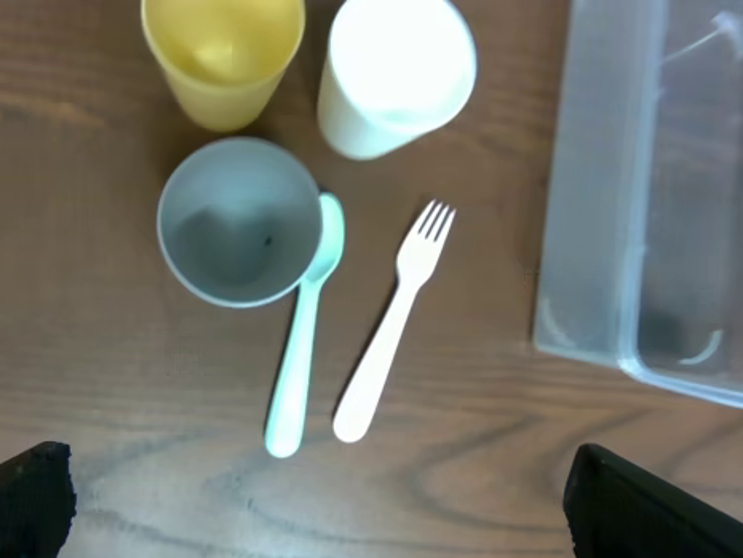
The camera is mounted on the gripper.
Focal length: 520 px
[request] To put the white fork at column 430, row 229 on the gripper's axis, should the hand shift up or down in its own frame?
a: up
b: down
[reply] b
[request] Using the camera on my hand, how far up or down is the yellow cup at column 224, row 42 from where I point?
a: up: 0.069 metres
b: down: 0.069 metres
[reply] a
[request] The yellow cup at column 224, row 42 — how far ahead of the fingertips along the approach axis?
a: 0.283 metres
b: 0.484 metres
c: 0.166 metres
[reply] a
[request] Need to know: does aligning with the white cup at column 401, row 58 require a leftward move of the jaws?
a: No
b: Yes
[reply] a
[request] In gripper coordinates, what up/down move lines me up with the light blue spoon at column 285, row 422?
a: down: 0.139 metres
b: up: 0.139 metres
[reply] a
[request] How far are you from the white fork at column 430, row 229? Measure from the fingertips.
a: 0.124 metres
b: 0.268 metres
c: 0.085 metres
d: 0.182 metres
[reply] b
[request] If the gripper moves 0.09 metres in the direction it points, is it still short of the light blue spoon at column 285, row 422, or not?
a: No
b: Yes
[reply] b
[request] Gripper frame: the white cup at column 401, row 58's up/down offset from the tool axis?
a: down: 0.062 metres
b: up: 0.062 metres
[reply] b
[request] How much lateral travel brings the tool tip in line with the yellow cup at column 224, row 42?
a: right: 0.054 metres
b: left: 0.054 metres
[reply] b
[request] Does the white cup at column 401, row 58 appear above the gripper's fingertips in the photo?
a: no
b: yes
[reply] b
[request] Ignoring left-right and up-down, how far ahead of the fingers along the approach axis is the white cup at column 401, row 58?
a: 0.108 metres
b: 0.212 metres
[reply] b
